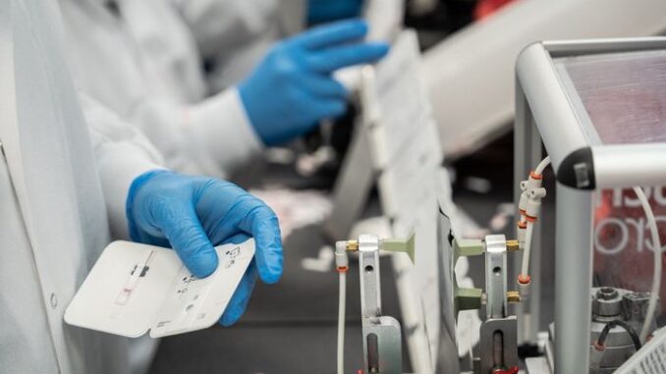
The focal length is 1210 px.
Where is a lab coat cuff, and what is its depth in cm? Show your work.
Pixel: (121, 184)
Edge pixels: (113, 238), (128, 143)
Span in pixels = sqrt((128 - 113)^2 + (238 - 143)^2) = 96 px
Real span ≈ 8.4 cm
Distance from the camera = focal length * real span / span in pixels = 1210 * 8.4 / 96 = 105.9 cm
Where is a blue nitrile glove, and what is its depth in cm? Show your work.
Pixel: (205, 226)
Edge pixels: (133, 185), (280, 269)
Span in pixels = sqrt((280 - 133)^2 + (269 - 185)^2) = 169 px
Real span ≈ 13.3 cm
Distance from the camera = focal length * real span / span in pixels = 1210 * 13.3 / 169 = 95.2 cm
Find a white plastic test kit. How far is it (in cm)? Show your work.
Pixel: (155, 290)
Edge pixels: (69, 305), (242, 276)
Span in pixels = sqrt((242 - 69)^2 + (305 - 276)^2) = 175 px
Real span ≈ 13.3 cm
Distance from the camera = focal length * real span / span in pixels = 1210 * 13.3 / 175 = 92.0 cm
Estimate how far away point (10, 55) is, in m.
0.89
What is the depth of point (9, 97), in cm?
89.0
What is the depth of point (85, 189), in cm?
100.0
